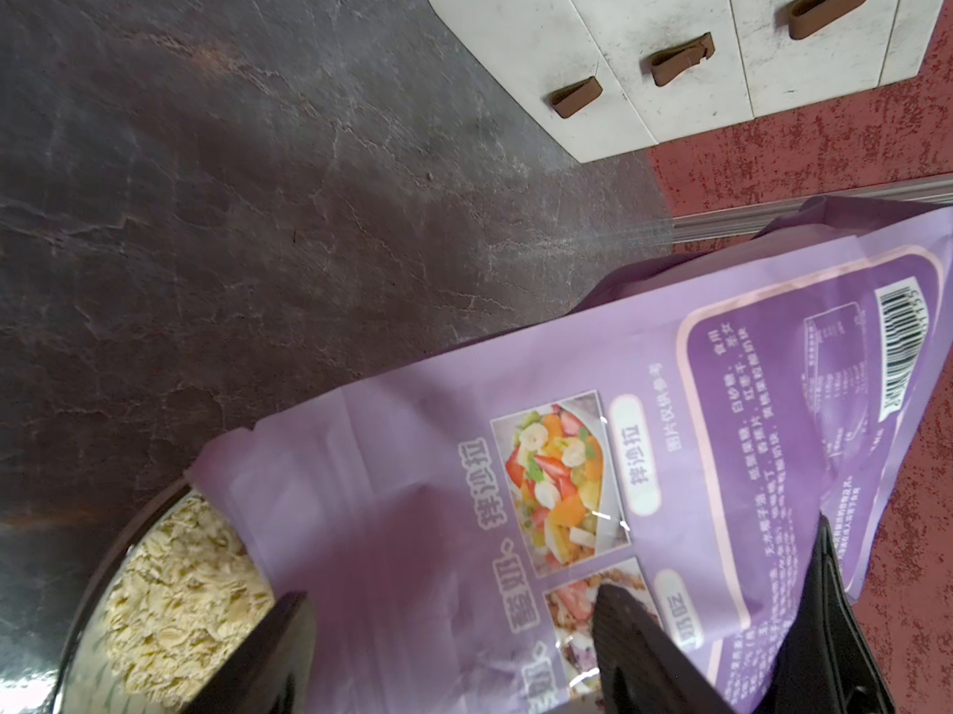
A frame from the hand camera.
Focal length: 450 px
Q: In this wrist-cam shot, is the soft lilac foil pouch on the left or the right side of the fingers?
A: Right.
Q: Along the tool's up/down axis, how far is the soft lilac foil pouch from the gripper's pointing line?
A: 20 millimetres up.
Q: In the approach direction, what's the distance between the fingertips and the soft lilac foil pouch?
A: 43 millimetres.
